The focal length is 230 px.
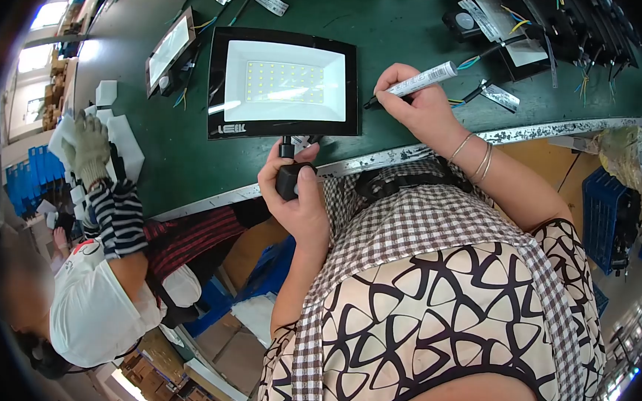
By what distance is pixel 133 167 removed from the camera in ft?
1.606

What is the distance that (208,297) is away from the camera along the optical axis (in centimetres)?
139.0

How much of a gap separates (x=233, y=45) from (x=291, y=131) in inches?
4.92

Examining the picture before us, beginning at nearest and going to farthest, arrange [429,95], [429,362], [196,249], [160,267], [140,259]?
1. [429,362]
2. [429,95]
3. [140,259]
4. [160,267]
5. [196,249]

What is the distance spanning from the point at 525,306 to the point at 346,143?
0.970ft

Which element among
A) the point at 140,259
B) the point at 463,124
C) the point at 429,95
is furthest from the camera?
the point at 140,259

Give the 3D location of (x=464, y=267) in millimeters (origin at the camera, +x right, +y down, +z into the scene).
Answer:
(106, 50, 139)

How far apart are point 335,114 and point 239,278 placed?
149.8 cm

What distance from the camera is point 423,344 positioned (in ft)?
0.425

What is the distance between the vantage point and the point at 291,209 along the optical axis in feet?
0.827

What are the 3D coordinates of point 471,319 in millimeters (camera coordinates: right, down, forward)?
(111, 90, 125)

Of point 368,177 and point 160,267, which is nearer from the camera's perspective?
point 368,177

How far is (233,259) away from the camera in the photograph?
1.465m

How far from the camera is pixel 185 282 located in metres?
0.464

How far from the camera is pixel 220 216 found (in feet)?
2.134

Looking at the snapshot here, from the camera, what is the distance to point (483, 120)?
24.6 cm

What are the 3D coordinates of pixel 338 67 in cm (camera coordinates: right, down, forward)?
(2.1, -17.2, 25.7)

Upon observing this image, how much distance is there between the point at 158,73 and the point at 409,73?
18.86 inches

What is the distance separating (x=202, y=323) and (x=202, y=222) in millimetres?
1182

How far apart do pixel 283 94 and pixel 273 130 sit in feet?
0.148

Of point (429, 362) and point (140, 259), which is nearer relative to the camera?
point (429, 362)

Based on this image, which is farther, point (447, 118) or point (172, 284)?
point (172, 284)

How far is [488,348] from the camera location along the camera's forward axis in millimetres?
102
